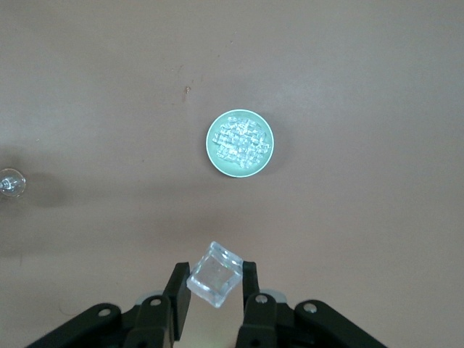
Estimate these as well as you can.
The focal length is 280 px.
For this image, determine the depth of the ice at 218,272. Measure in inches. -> about 6.7 in
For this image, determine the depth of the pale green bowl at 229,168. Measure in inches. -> about 23.1 in
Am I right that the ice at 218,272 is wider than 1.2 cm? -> yes
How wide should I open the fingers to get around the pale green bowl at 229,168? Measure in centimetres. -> about 13.6 cm
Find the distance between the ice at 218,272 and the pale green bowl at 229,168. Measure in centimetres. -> about 42.3 cm
